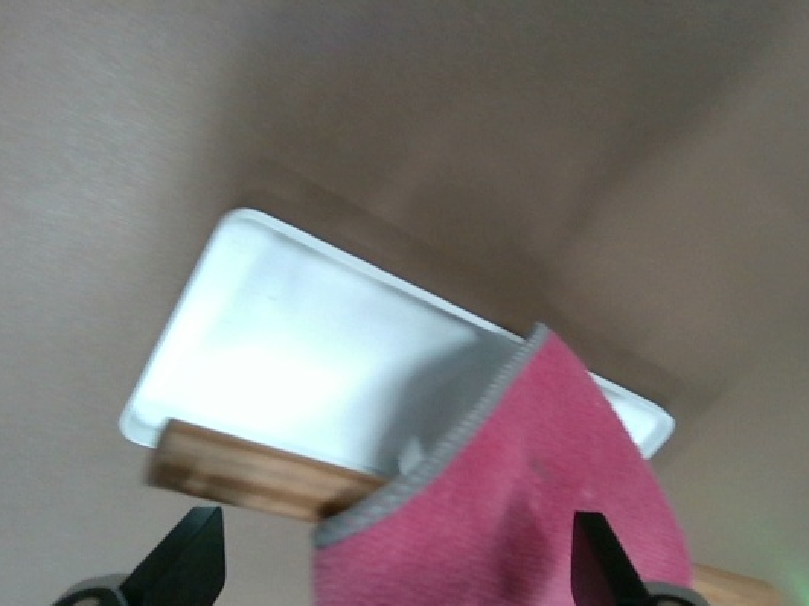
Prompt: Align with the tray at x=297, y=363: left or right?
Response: Left

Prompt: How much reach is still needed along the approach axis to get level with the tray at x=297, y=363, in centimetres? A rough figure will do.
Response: Roughly 8 cm

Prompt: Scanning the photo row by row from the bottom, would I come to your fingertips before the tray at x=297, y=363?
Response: Yes

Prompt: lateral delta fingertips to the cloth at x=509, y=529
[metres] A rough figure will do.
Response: Right by 0.03 m

